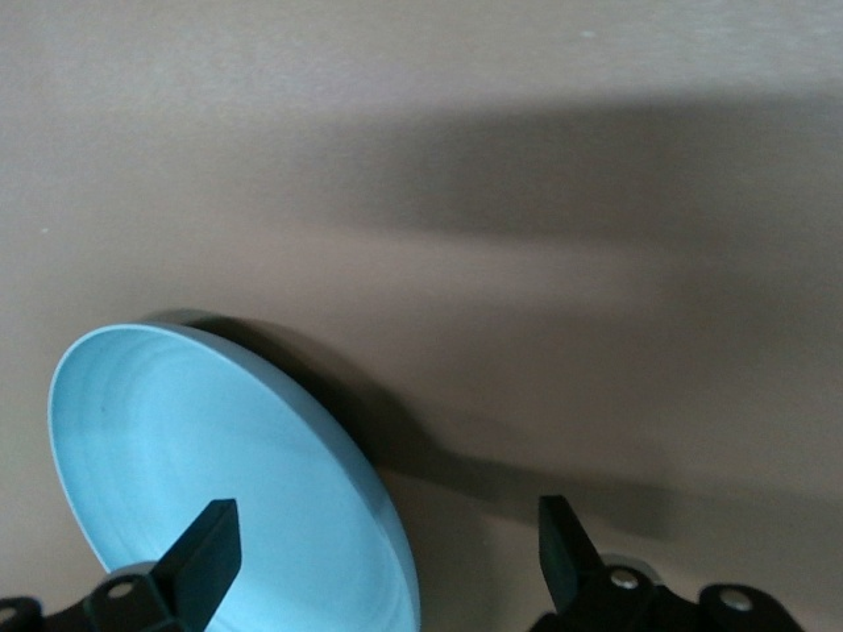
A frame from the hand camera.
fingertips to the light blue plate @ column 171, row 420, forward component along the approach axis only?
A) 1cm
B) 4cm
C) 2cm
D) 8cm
D
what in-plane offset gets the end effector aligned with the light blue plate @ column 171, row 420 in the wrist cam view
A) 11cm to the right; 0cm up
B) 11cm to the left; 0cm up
B
